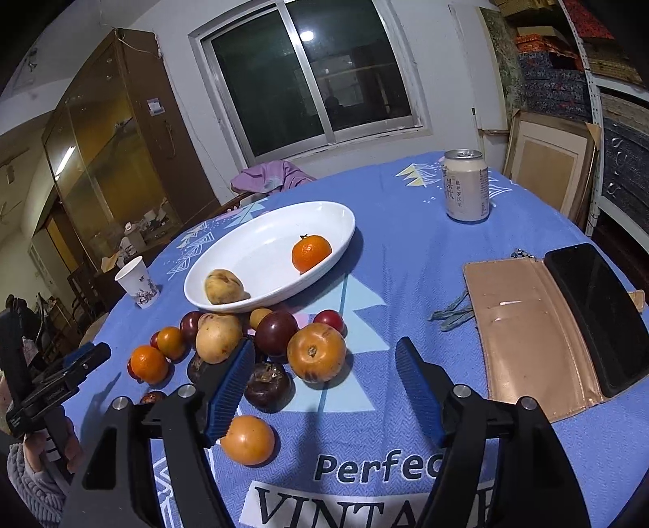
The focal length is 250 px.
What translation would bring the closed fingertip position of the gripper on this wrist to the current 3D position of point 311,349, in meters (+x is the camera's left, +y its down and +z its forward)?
(0.011, 0.015, 0.041)

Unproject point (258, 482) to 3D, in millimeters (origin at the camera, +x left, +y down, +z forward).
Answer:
(46, 140, 123)

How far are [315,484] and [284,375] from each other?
0.086 metres

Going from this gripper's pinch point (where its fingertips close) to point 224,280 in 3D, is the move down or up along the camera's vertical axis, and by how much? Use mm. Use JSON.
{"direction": "up", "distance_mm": 33}

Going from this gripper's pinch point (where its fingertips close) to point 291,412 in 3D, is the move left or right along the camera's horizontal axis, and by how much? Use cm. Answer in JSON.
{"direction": "left", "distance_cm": 2.7}

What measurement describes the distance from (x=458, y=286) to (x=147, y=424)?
24.4 cm

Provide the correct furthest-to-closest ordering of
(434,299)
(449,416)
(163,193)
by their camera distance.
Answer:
(163,193), (434,299), (449,416)

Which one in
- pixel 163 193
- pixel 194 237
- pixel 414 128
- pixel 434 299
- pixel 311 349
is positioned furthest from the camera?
pixel 414 128

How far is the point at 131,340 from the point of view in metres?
0.309

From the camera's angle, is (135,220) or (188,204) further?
(135,220)

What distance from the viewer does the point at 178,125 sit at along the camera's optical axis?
1.095m

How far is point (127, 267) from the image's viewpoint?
387mm

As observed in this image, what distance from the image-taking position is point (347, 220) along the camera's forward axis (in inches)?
12.86

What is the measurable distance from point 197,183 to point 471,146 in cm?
164.2

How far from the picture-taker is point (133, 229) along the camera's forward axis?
108.2 centimetres

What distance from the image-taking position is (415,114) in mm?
1167

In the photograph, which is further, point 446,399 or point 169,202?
point 169,202

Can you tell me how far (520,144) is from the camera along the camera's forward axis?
34.76 inches

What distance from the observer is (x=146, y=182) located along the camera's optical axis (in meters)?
1.059

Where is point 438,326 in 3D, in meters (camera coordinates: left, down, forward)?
(-0.091, 0.040, 0.186)

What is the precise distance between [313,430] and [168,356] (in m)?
0.198

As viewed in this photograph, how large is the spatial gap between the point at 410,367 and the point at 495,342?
0.104 metres

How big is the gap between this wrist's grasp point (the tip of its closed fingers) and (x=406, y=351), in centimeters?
4.3

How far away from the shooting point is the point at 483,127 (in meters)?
1.018

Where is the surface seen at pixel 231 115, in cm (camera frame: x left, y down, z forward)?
(60.0, -101.7, 125.3)

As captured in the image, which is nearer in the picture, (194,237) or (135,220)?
(194,237)

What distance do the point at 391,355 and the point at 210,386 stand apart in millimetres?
141
